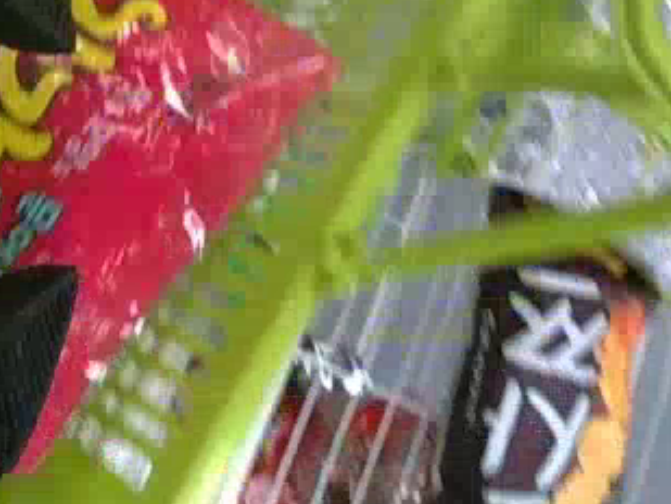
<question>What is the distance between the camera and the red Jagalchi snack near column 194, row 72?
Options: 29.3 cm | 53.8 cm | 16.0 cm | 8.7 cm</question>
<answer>29.3 cm</answer>
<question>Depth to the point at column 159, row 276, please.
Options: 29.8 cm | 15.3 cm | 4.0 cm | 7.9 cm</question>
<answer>29.8 cm</answer>
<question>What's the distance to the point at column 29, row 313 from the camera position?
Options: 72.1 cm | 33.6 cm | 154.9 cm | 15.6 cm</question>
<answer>15.6 cm</answer>
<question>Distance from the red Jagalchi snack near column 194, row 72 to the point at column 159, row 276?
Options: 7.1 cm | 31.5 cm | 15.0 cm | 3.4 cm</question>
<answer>7.1 cm</answer>
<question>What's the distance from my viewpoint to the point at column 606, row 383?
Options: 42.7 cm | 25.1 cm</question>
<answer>42.7 cm</answer>
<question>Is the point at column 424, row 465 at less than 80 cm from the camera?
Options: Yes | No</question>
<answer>Yes</answer>
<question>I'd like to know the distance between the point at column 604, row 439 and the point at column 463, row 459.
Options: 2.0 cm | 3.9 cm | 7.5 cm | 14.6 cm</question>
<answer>7.5 cm</answer>
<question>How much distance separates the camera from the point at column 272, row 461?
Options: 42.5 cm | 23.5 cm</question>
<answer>42.5 cm</answer>
